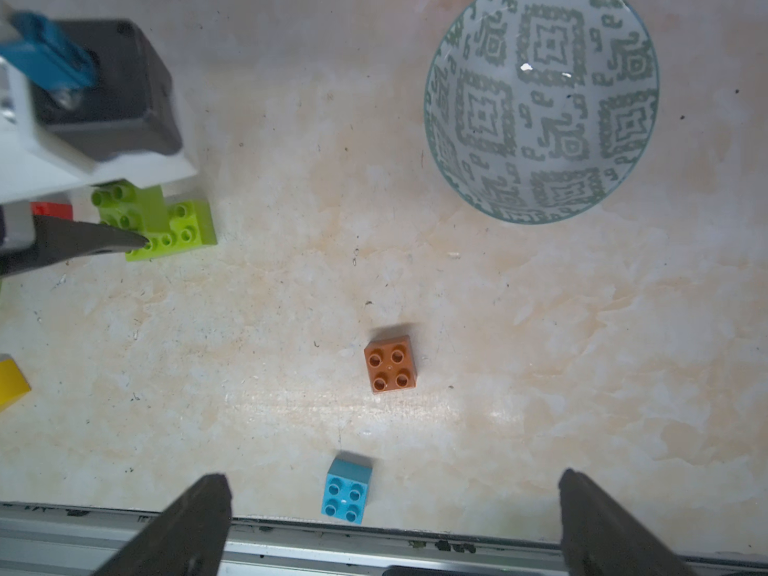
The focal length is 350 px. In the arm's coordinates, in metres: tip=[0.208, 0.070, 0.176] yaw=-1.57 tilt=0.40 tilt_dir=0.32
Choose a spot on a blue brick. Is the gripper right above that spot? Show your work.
Blue brick: pixel (347, 480)
Going straight down, the gripper lands at: (427, 335)
Offset right in the picture ≈ -0.056 m
Offset up in the picture ≈ -0.100 m
Picture right, in the arm's axes = (cos(yaw), sin(yaw)) = (cos(-1.57), sin(-1.57)) = (0.001, -1.000)
Picture up, in the arm's axes = (-sin(yaw), cos(yaw)) = (1.000, 0.001)
Move = offset right · picture right + offset up · picture up = -0.056 · (0.001, -1.000) + (-0.100) · (1.000, 0.001) = (-0.100, 0.056) m
New position = tip + move = (0.208, 0.070) + (-0.100, 0.056) = (0.108, 0.126) m
Distance to move = √((-0.100)² + 0.056²) = 0.115 m
Lined up (within 0.02 m)? 0.115 ≥ 0.02, so no
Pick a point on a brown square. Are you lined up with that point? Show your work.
Brown square: pixel (386, 354)
Going straight down, the gripper lands at: (427, 335)
Offset right in the picture ≈ -0.027 m
Offset up in the picture ≈ -0.010 m
Picture right, in the arm's axes = (cos(yaw), sin(yaw)) = (cos(-1.57), sin(-1.57)) = (0.001, -1.000)
Picture up, in the arm's axes = (-sin(yaw), cos(yaw)) = (1.000, 0.001)
Move = offset right · picture right + offset up · picture up = -0.027 · (0.001, -1.000) + (-0.010) · (1.000, 0.001) = (-0.010, 0.027) m
New position = tip + move = (0.208, 0.070) + (-0.010, 0.027) = (0.198, 0.097) m
Distance to move = √((-0.010)² + 0.027²) = 0.029 m
Lined up (within 0.02 m)? 0.029 ≥ 0.02, so no
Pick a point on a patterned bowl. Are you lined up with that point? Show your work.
Patterned bowl: pixel (540, 100)
Going straight down, the gripper lands at: (427, 335)
Offset right in the picture ≈ 0.067 m
Offset up in the picture ≈ 0.142 m
Picture right, in the arm's axes = (cos(yaw), sin(yaw)) = (cos(-1.57), sin(-1.57)) = (0.001, -1.000)
Picture up, in the arm's axes = (-sin(yaw), cos(yaw)) = (1.000, 0.001)
Move = offset right · picture right + offset up · picture up = 0.067 · (0.001, -1.000) + 0.142 · (1.000, 0.001) = (0.142, -0.067) m
New position = tip + move = (0.208, 0.070) + (0.142, -0.067) = (0.350, 0.003) m
Distance to move = √(0.142² + (-0.067)²) = 0.157 m
Lined up (within 0.02 m)? 0.157 ≥ 0.02, so no
